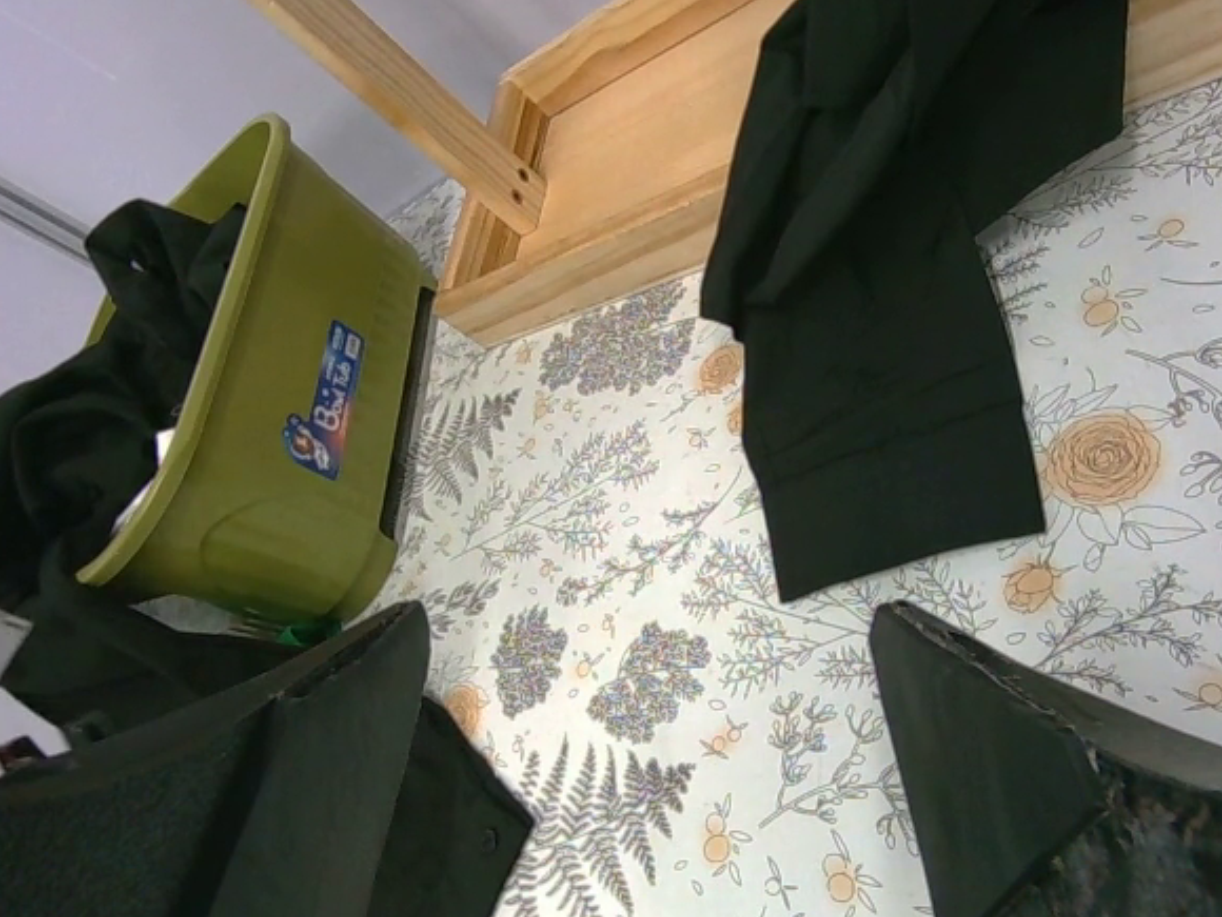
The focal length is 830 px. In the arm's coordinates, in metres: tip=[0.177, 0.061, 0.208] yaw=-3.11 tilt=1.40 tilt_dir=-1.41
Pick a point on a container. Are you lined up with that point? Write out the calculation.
Container: at (270, 395)
Spot straight below the gripper: (1002, 771)
Error right in the picture ≈ -0.362 m
Error up in the picture ≈ 0.248 m
Picture right, in the arm's axes = (cos(yaw), sin(yaw)) = (cos(-3.11), sin(-3.11)) = (-1.000, -0.032)
Picture up, in the arm's axes = (-sin(yaw), cos(yaw)) = (0.032, -1.000)
Move = error right × picture right + error up × picture up = -0.362 × (-1.000, -0.032) + 0.248 × (0.032, -1.000) = (0.370, -0.236) m
New position = tip + move = (0.177, 0.061) + (0.370, -0.236) = (0.547, -0.175) m
Distance to move = √(0.370² + (-0.236)²) = 0.439 m
Lined up (within 0.02 m)? 0.439 ≥ 0.02, so no
